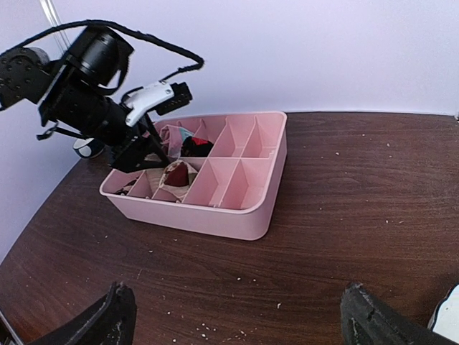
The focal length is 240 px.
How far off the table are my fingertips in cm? 20.5
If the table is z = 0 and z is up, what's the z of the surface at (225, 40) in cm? 19.8
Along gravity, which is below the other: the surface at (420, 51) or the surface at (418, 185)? surface at (418, 185)
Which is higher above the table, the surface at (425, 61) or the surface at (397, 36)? surface at (397, 36)
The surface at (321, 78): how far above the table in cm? 7.8
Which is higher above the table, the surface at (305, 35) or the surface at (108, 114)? surface at (108, 114)
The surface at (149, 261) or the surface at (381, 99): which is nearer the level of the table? surface at (149, 261)
